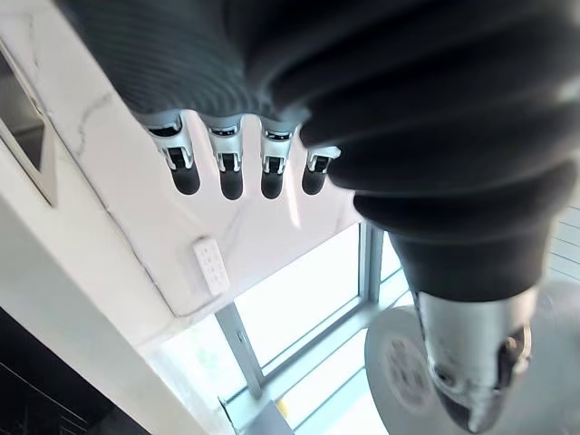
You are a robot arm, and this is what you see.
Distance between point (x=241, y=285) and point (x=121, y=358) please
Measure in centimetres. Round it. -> Around 75 centimetres
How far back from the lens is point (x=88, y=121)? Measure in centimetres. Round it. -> Around 53 centimetres
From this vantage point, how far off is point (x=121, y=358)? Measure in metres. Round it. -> Around 0.19 metres
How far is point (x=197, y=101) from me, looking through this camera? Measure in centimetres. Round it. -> Around 7 centimetres
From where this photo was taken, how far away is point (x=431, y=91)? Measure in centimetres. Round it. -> Around 4 centimetres
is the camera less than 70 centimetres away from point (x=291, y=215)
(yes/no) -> No
